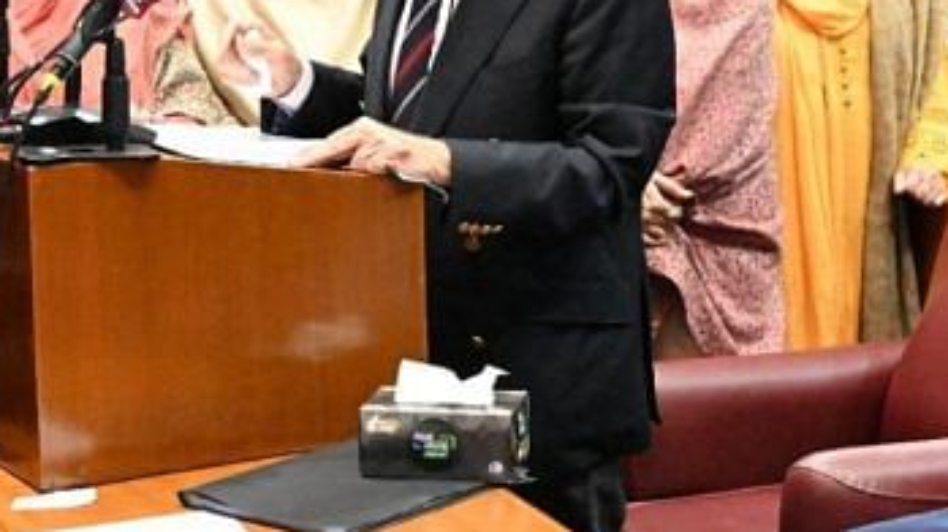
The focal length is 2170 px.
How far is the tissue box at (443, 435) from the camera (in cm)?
193.7
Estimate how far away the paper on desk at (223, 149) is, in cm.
199.6
